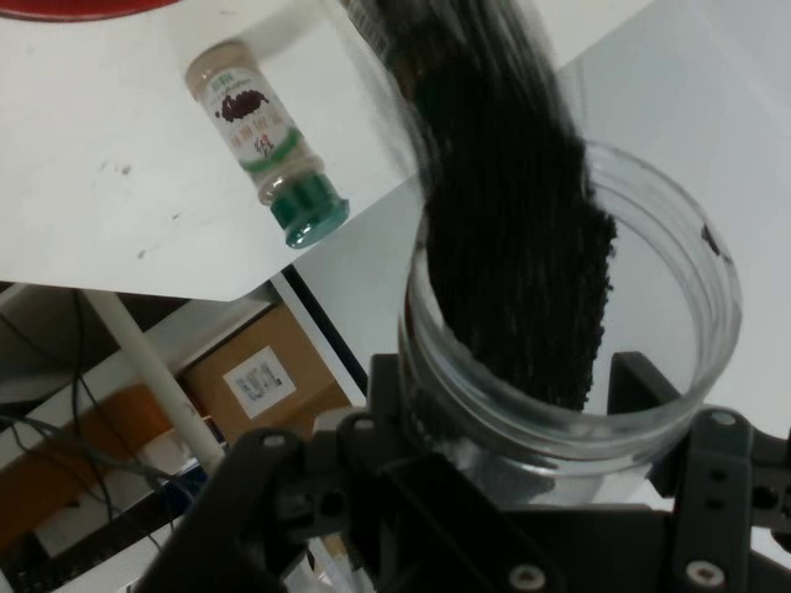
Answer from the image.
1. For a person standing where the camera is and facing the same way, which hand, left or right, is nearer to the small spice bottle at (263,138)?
Left.
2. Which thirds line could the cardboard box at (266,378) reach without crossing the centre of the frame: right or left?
Left.
